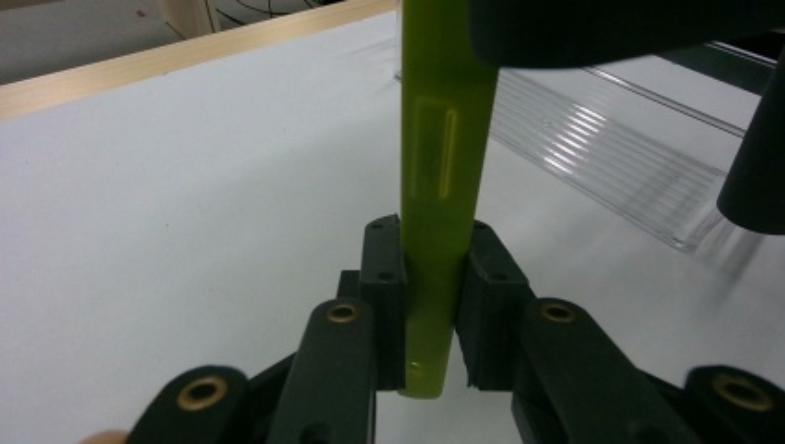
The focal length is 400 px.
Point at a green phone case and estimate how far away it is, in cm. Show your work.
Location: (439, 185)
Edge pixels: (400, 199), (476, 199)
Span in the image = 476 - 400 = 76 px
Actual span ≈ 1.5 cm
Distance from the camera = focal length × actual span / span in the image = 400 × 1.5 / 76 = 7.9 cm
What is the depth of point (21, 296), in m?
0.19
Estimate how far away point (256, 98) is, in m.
0.32
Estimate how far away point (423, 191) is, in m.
0.08
